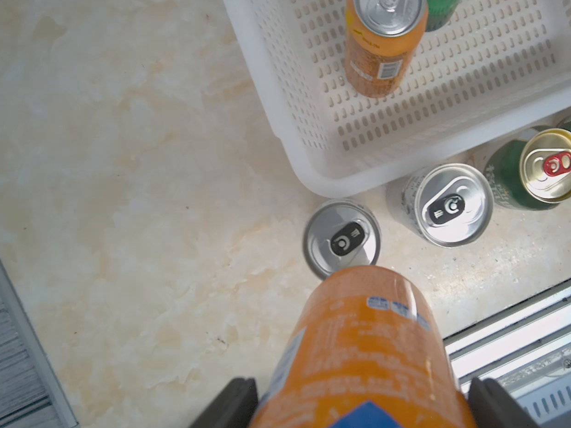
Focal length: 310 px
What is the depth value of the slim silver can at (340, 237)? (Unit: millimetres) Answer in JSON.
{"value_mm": 207}
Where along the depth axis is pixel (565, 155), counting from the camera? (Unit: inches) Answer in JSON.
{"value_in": 7.8}
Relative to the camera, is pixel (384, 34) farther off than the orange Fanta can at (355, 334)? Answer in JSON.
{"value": true}
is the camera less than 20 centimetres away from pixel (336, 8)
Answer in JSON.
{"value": false}
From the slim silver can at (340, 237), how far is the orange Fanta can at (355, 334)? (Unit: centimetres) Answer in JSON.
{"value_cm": 12.4}
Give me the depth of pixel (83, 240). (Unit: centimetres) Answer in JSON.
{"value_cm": 40.8}
